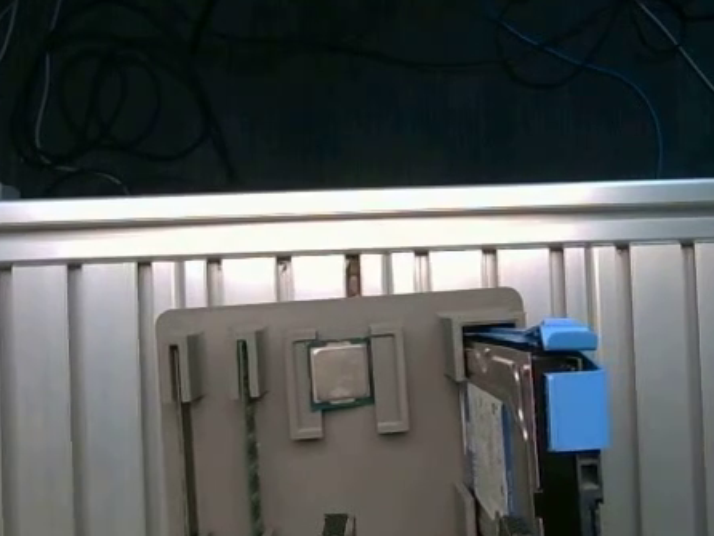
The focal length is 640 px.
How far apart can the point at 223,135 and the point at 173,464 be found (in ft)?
3.108

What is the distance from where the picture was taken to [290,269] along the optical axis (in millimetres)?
370

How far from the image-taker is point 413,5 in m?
1.222

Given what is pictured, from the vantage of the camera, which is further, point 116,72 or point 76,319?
point 116,72

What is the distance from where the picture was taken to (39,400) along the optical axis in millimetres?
364

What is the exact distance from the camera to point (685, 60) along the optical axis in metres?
1.209

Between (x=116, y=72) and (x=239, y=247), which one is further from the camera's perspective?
(x=116, y=72)

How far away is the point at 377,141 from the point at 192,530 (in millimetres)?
954

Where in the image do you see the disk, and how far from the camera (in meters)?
[573, 413], 0.203 meters

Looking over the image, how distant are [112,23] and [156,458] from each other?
110.5 cm

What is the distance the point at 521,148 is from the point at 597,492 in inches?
42.08

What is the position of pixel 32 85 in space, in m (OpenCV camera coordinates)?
(-0.612, -0.344, 1.240)

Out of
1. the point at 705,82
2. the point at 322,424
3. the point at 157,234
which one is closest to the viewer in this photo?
the point at 322,424

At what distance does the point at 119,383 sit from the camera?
36.5 cm

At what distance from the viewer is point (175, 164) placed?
1.212m

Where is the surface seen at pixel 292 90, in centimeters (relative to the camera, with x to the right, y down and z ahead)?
(-12.1, -33.4, 121.6)

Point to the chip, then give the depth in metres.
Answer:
(338, 375), 0.346 metres

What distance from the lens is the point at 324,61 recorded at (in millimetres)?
1219

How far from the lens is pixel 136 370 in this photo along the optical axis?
0.364m
